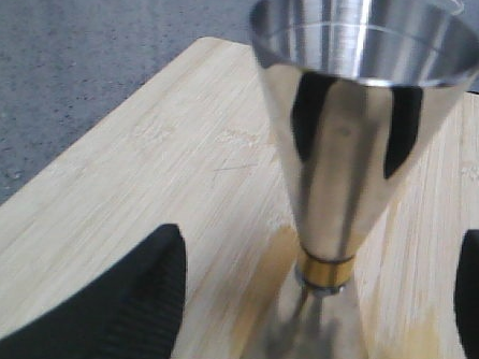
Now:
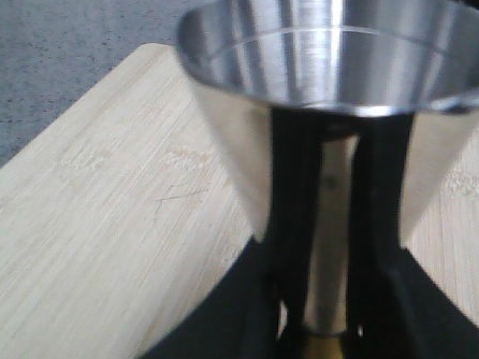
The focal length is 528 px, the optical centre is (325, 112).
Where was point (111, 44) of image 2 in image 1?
[171, 36]
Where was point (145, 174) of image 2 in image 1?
[203, 148]
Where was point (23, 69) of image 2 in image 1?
[95, 54]
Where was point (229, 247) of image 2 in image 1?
[273, 212]
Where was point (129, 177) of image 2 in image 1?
[190, 150]
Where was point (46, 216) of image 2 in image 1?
[123, 176]
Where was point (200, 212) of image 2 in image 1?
[249, 182]
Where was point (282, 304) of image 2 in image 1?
moved
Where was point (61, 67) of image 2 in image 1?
[128, 54]
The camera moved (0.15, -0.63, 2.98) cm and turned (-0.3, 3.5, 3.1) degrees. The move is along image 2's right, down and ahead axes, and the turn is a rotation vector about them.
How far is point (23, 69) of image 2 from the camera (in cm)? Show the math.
Match in image 1: (95, 54)
Lens distortion: small
Without the rotation = (95, 54) rotated by (0.3, -3.5, -3.1) degrees = (52, 63)
Parallax in x = 52 - 23 = 29 px
Pixels from centre = 52 - 325 = -273 px
Depth = (focal length · move right - pixels from centre · move ahead) / parallax = (528 · 0.15 - (-273) · 2.98) / 29 = (79.2 - (-813.54)) / 29 = 892.74 / 29 = 30.8 cm
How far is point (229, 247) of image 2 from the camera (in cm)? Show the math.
Match in image 1: (273, 212)
Lens distortion: small
Without the rotation = (273, 212) rotated by (0.3, -3.5, -3.1) degrees = (246, 213)
Parallax in y = 213 - 247 = -34 px
Pixels from centre = 213 - 112 = 101 px
Depth = (focal length · move down - pixels from centre · move ahead) / parallax = (528 · (-0.63) - 101 · 2.98) / (-34) = (-332.64 - 300.98) / (-34) = -633.62 / (-34) = 18.6 cm
